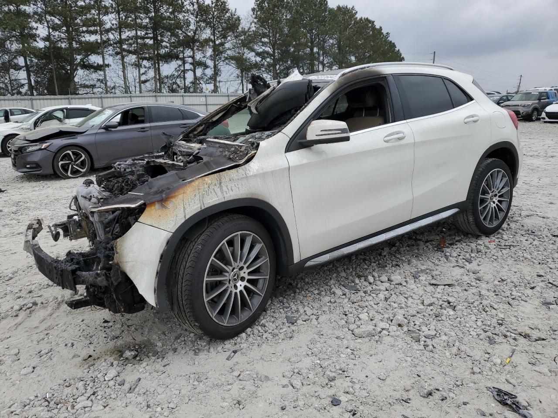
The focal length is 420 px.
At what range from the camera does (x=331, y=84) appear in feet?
10.9

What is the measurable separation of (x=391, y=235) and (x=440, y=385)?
144cm

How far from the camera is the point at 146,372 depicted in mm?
2715

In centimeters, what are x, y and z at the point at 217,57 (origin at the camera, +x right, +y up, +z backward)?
(-525, 1300, -3581)

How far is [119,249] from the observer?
2.59 m

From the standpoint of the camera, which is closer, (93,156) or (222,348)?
(222,348)

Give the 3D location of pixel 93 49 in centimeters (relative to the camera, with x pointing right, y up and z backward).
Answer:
(-1386, 1191, -3111)

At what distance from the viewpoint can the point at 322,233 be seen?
3.20 meters

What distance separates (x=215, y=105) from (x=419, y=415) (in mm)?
28324

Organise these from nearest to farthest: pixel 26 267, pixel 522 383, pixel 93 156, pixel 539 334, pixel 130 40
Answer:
pixel 522 383
pixel 539 334
pixel 26 267
pixel 93 156
pixel 130 40

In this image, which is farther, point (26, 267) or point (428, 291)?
point (26, 267)

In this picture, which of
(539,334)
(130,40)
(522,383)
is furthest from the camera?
(130,40)

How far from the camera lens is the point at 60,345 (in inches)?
120

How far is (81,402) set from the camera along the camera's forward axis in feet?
8.11

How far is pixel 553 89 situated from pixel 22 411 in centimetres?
3168

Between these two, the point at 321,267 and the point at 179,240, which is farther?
the point at 321,267

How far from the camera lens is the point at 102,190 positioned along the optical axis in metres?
3.32

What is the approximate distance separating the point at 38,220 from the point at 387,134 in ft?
9.83

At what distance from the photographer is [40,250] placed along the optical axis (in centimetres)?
303

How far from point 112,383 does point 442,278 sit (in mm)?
2843

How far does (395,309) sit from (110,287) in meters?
2.12

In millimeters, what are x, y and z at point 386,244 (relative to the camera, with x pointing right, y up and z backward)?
(1198, -390, -4637)

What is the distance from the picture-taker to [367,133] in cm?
344
